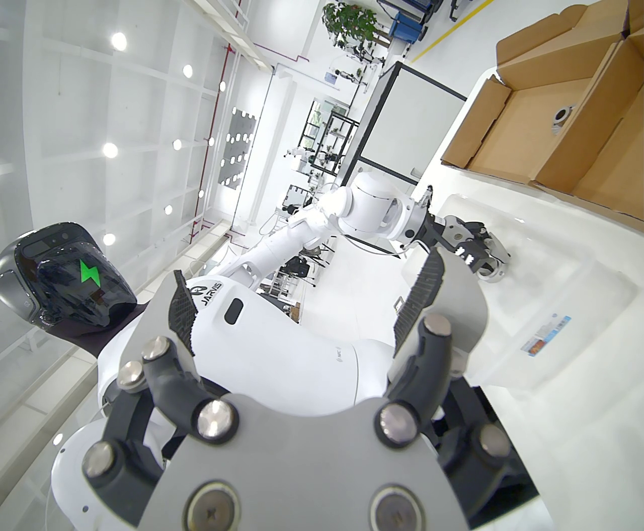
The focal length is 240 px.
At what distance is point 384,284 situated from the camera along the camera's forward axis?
2547 mm

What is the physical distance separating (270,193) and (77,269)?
20.605 feet

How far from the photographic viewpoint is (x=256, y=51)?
17.413ft

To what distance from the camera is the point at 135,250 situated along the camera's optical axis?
4.99 m

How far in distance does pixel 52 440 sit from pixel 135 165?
177.63 inches

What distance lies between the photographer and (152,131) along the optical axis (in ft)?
13.93

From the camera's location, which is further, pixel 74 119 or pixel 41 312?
pixel 74 119

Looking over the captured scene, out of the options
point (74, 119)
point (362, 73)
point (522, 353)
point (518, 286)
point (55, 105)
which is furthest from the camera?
point (362, 73)

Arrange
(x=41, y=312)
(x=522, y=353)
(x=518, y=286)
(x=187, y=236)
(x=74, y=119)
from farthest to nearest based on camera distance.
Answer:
(x=187, y=236) → (x=74, y=119) → (x=41, y=312) → (x=518, y=286) → (x=522, y=353)

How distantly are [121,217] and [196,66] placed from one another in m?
3.28

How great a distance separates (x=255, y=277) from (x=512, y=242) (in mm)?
531

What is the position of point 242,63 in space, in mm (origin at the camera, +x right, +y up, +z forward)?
(-1569, 4722, 5657)

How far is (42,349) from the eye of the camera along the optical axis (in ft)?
11.48

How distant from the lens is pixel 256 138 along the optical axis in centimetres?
609.6

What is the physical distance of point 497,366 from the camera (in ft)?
0.85

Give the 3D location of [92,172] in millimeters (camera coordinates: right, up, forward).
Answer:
(-3175, 1273, 3479)

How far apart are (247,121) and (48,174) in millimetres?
4255

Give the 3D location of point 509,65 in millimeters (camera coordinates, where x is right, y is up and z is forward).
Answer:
(432, 413, 462)

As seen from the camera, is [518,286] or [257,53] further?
[257,53]

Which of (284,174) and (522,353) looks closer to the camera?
(522,353)

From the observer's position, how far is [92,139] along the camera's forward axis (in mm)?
3279

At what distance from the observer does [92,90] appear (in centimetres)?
300.0

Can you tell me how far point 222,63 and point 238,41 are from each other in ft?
2.08
